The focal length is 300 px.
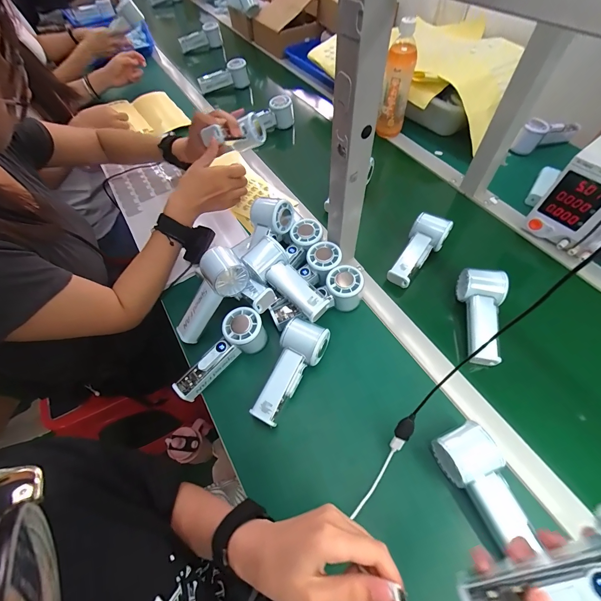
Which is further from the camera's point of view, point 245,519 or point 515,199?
point 515,199

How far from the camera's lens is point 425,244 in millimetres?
545

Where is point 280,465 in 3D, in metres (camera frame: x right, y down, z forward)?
(-0.026, 0.218, 0.399)

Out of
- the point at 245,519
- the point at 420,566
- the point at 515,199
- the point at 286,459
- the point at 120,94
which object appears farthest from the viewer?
the point at 120,94

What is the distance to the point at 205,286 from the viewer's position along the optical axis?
0.46 m

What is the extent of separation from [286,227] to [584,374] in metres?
0.71

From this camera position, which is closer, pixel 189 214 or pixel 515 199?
pixel 189 214

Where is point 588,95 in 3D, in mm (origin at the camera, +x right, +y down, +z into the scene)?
(629, -448, 662)

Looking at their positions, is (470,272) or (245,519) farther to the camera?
(470,272)

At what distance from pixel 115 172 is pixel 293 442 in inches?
29.87

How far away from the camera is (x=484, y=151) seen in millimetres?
581

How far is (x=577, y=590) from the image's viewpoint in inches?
7.21

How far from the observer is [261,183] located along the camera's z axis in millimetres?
680

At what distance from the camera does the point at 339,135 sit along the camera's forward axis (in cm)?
36.5

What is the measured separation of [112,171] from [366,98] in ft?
2.26

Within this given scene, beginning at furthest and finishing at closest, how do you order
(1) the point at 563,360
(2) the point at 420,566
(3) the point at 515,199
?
(3) the point at 515,199, (1) the point at 563,360, (2) the point at 420,566

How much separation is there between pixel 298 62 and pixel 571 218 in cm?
108.9

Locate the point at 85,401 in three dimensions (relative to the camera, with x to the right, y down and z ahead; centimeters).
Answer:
(-50.7, 23.9, 71.3)

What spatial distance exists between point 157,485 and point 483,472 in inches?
14.44

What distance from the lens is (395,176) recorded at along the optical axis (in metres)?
0.83

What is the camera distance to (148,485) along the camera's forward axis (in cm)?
32.8

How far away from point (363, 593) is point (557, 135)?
96.5 cm

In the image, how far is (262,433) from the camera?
423 mm
